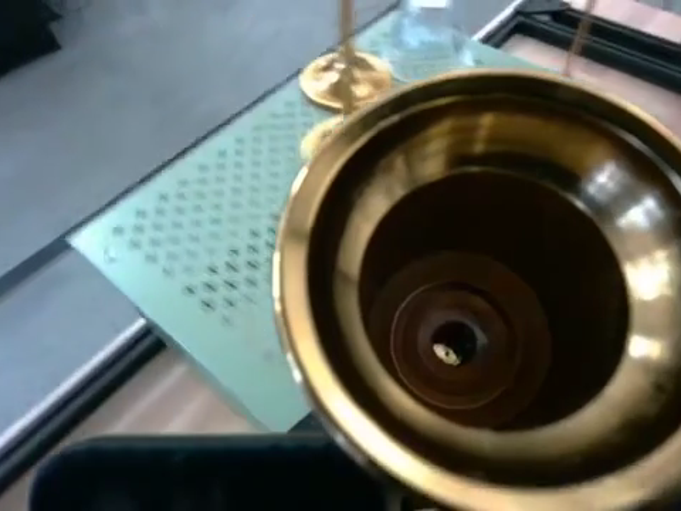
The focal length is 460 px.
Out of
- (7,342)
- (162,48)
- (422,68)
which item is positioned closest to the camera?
(422,68)

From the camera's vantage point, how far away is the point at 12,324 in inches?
54.56

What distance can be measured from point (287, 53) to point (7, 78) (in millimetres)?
1191

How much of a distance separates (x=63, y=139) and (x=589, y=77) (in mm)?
1888

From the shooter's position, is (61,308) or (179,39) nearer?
(61,308)

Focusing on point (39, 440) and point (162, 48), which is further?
point (162, 48)

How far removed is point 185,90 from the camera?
196.4 centimetres

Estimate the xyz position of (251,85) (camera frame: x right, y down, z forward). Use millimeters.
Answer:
(-363, -704, 1950)

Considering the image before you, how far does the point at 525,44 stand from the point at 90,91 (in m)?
1.940

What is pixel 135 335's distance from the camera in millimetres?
400

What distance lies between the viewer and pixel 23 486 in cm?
34.1

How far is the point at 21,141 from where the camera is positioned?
185.1cm

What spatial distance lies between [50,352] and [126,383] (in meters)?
1.130

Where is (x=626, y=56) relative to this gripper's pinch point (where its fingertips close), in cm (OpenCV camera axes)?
(34.6, -27.6, 44.7)

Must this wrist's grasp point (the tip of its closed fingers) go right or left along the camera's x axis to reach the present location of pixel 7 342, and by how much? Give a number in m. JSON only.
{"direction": "left", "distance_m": 0.941}

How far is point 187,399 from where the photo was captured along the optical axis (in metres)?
0.379

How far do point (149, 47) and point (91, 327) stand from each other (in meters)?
1.409

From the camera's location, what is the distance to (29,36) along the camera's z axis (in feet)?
6.873

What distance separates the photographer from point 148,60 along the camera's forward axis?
6.906ft

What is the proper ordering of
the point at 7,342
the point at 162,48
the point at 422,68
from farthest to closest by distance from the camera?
the point at 162,48
the point at 7,342
the point at 422,68

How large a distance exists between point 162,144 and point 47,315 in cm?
73.4

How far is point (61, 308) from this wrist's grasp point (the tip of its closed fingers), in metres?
1.544

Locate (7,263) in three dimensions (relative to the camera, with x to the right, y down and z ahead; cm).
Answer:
(-103.6, 2.5, 152.3)

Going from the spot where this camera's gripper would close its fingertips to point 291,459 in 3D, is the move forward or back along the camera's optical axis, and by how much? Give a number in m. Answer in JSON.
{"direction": "back", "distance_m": 0.073}

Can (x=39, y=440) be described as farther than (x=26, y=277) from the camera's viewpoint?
No

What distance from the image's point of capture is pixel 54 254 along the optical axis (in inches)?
59.97

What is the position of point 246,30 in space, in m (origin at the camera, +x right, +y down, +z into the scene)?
(-0.434, -1.046, 2.183)
